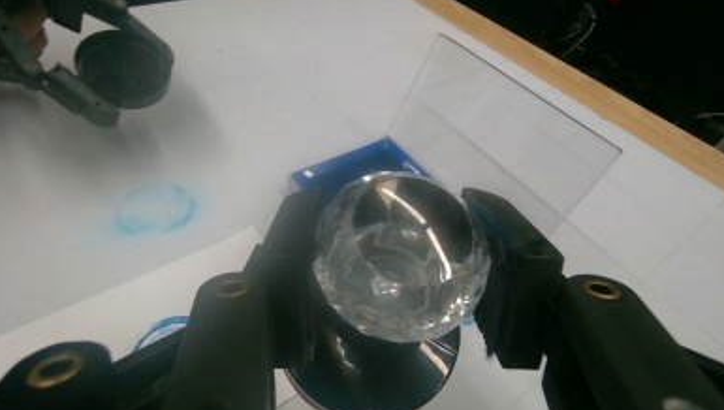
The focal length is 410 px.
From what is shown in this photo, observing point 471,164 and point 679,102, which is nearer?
point 471,164

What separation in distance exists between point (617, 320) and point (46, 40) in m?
0.366

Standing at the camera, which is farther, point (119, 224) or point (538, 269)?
point (119, 224)

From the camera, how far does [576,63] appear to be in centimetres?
189.3

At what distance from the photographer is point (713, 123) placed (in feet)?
4.895

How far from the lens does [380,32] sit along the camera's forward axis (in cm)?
47.0

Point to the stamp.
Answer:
(397, 258)

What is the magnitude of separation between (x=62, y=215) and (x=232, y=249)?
11.1 centimetres

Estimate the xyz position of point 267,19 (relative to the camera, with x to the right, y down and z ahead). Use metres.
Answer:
(-0.106, -0.208, 0.460)

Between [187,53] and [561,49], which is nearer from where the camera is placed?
[187,53]

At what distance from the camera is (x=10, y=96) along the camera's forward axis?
0.325 metres

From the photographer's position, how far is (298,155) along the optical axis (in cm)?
31.6

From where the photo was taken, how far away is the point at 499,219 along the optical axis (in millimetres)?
88

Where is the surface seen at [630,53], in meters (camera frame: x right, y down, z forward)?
(1.169, -0.658, 1.783)

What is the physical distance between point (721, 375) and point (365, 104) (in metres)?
0.337

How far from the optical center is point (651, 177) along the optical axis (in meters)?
0.347

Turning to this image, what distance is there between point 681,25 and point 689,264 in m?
1.758

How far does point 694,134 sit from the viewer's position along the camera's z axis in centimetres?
155.7
